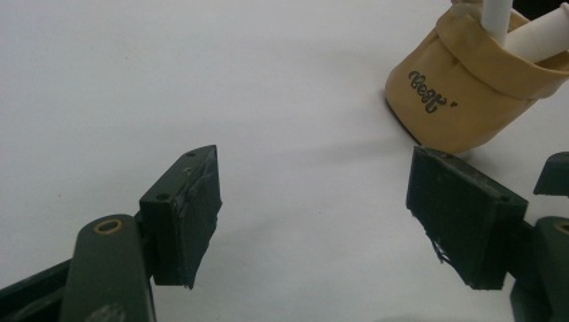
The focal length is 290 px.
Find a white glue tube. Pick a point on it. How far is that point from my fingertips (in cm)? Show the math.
Where the fingertips would meet: at (310, 166), depth ≈ 11.2 cm
White glue tube: at (538, 40), depth ≈ 16.5 cm
Forward = object depth - fingertip depth = 16.5 - 11.2 = 5.3 cm
Right of the fingertips ≈ 13.5 cm
Down from the fingertips ≈ -7.1 cm
Total distance = √(forward² + right² + down²) = √(5.3² + 13.5² + (-7.1)²) = 16.1 cm
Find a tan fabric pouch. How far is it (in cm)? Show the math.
Position in the image: (460, 86)
Opposite edges: (427, 36), (515, 117)
Size in pixels = √((515 - 427)² + (117 - 36)²) = 120 px
Physical size ≈ 7.2 cm
Depth = focal length · physical size / size in pixels = 290 · 7.2 / 120 = 17.4 cm
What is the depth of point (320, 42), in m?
0.257
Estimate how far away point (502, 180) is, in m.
0.209
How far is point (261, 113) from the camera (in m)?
0.184
